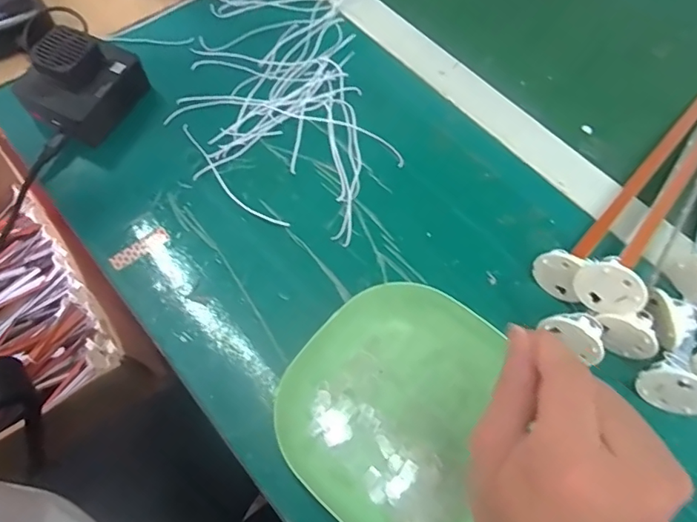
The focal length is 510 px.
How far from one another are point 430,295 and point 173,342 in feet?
0.559

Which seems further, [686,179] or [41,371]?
[41,371]

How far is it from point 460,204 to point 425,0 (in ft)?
0.802

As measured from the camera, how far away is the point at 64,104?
0.378 meters

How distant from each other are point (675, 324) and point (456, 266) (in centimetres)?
13.3

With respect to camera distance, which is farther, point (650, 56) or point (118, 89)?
point (650, 56)

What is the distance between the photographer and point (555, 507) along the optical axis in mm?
199

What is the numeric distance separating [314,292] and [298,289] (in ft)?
0.036

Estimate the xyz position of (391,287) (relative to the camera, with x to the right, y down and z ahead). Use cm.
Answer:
(2.6, 1.7, 32.4)

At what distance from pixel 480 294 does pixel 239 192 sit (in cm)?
19.2

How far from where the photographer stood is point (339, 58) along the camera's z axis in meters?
0.442

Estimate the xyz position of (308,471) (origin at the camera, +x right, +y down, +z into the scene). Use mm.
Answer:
(-24, 122, 287)

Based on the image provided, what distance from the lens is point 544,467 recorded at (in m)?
0.202

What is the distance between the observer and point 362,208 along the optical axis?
0.379 metres

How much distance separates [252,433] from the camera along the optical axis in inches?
12.00

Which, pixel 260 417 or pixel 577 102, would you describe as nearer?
pixel 260 417

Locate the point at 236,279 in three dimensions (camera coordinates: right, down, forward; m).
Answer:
(-0.079, 0.013, 0.347)

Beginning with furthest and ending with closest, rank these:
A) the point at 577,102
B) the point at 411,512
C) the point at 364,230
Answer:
the point at 577,102 > the point at 364,230 > the point at 411,512

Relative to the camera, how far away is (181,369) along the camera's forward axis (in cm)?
31.7

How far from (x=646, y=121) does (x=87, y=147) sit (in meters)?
0.458

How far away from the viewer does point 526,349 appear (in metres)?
0.233

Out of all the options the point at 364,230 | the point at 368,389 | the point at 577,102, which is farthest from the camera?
the point at 577,102

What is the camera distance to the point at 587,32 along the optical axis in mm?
503
